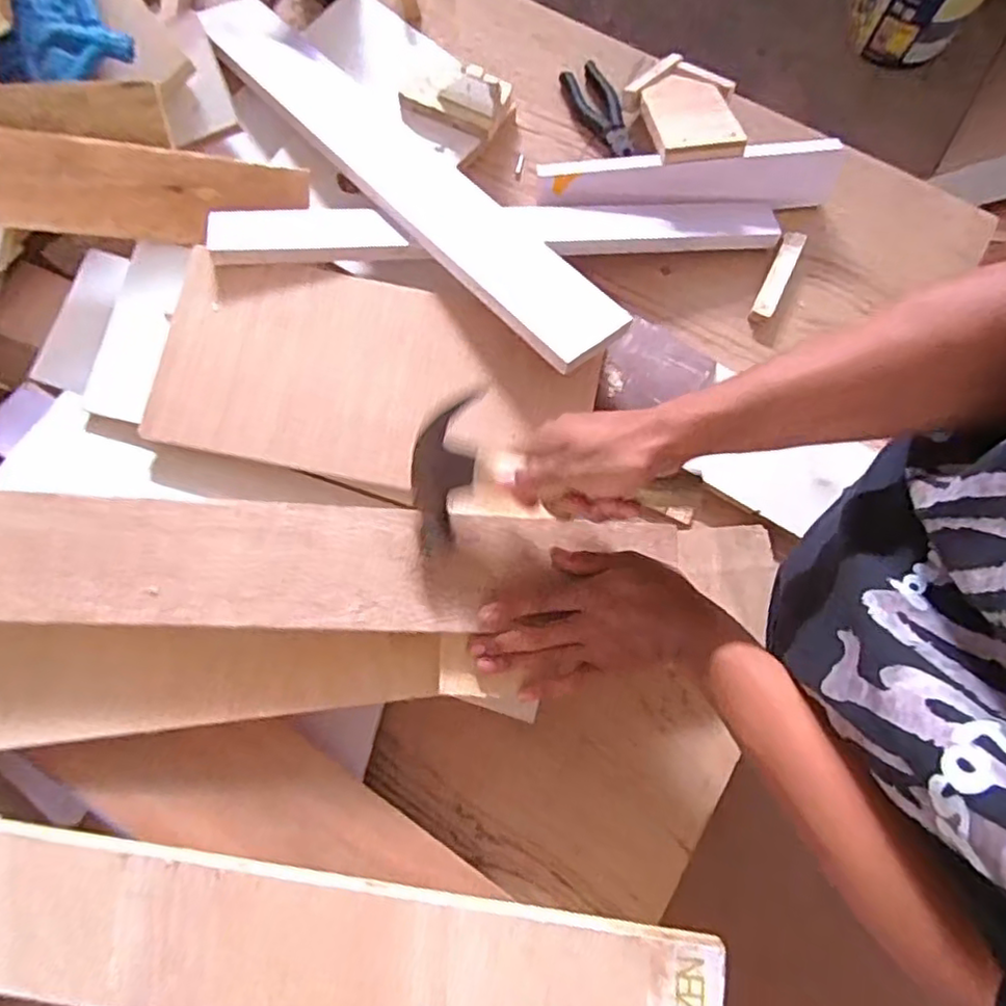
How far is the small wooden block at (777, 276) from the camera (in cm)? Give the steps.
Edges: (797, 232), (758, 320)
Physical size ≈ 9.9 cm
Size in the image = sqrt((797 - 758)^2 + (320 - 232)^2) = 96 px
Focal length ≈ 650 px
Distance from the camera = focal length * physical size / size in the image = 650 * 9.9 / 96 = 67.0 cm
